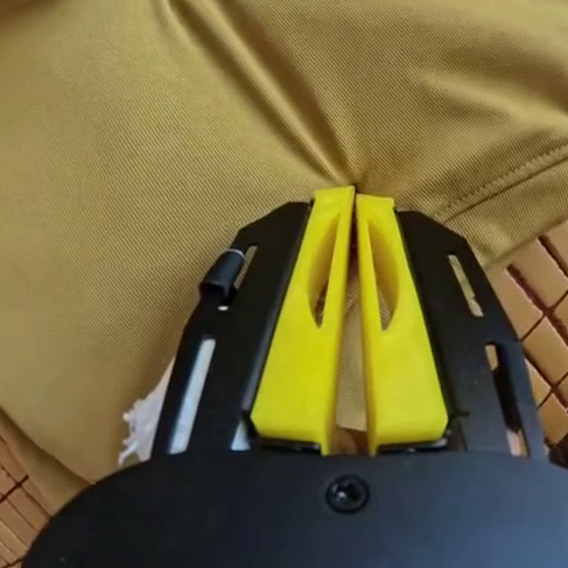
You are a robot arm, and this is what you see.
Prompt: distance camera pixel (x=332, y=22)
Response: about 13.6 cm

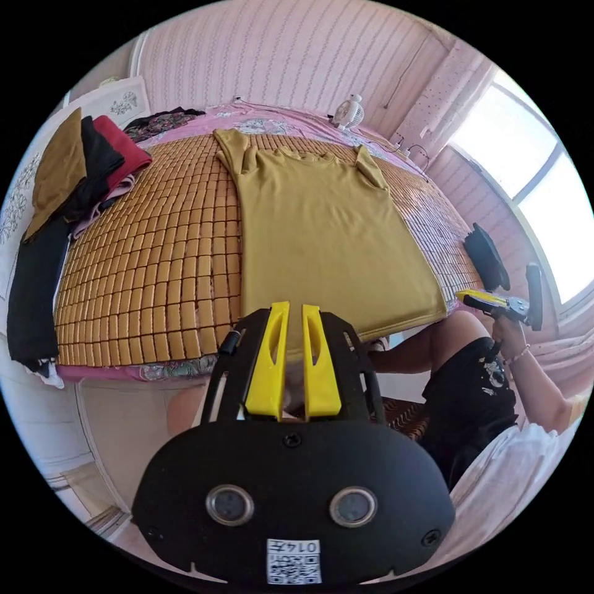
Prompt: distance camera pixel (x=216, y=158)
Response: about 36.8 cm

